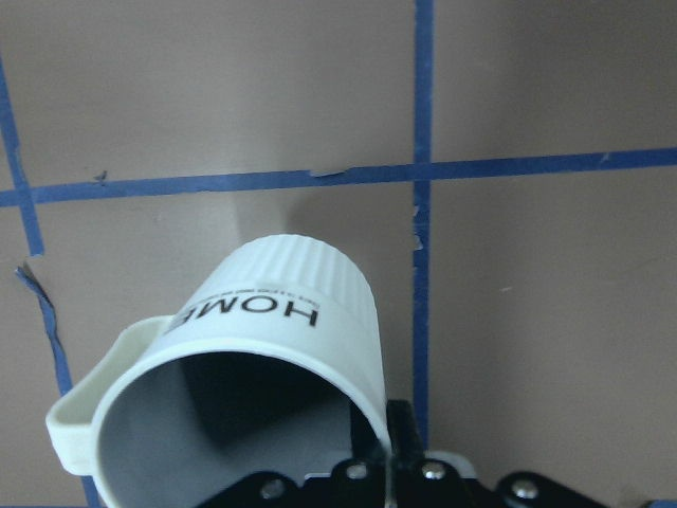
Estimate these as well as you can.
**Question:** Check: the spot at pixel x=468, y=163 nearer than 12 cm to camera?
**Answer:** no

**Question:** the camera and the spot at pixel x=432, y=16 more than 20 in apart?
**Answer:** no

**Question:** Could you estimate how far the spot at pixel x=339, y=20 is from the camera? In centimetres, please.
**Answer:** 26

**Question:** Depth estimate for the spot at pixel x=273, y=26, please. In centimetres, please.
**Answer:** 26

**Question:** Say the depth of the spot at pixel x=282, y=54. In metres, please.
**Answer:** 0.27

